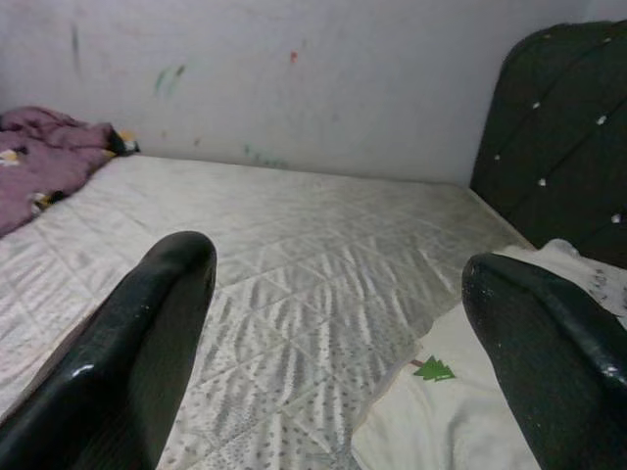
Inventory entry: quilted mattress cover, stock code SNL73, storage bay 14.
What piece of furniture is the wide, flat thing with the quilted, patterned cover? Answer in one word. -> Bed
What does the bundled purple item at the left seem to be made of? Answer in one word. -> Fabric
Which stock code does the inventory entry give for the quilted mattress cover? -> The stock code given is SNL73.
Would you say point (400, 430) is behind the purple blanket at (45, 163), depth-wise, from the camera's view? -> no
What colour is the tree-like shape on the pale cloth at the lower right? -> The tree-like shape is green.
